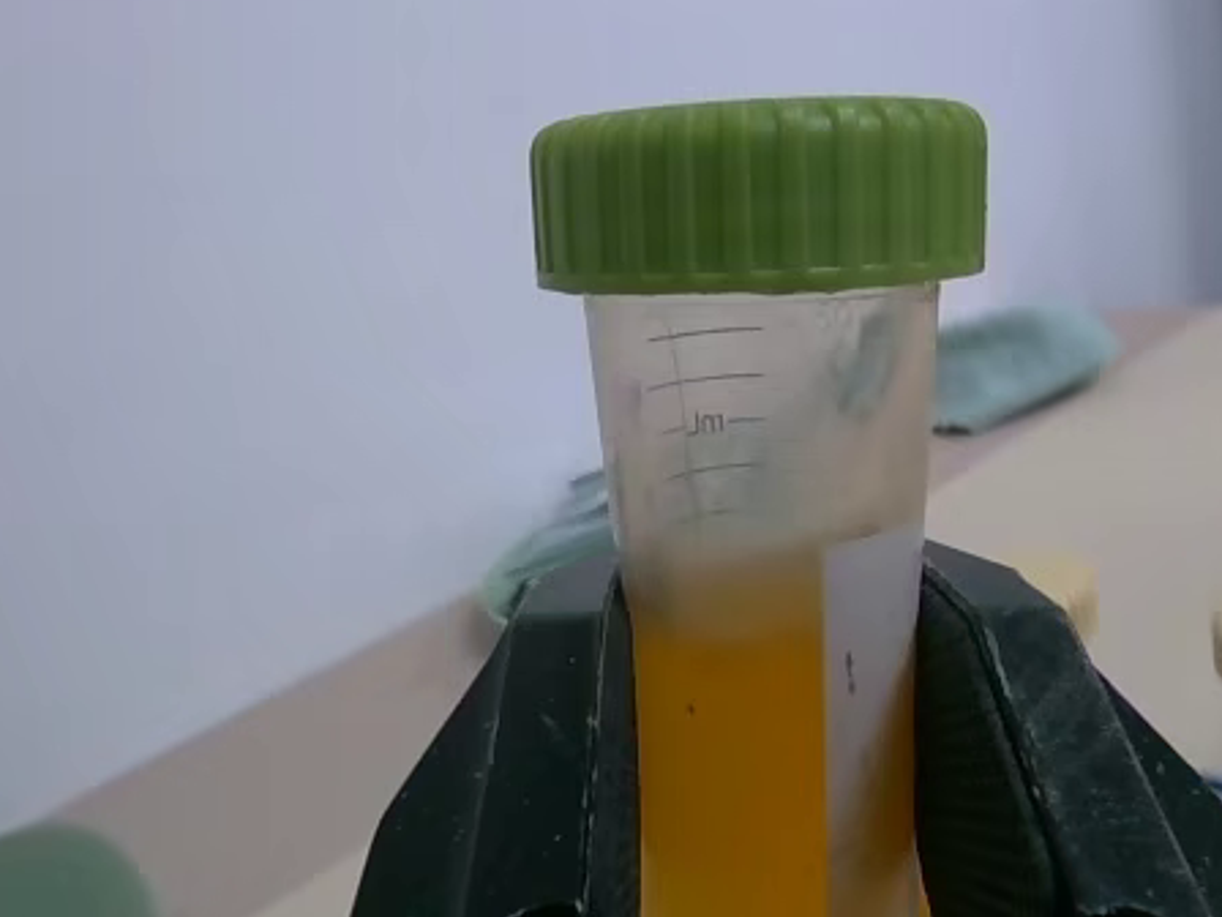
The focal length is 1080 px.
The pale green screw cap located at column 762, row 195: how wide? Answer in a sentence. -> For the pale green screw cap located at column 762, row 195, the width is 0.011 m.
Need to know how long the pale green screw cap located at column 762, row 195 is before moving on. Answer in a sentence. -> The span of the pale green screw cap located at column 762, row 195 along its longest direction is 0.031 m.
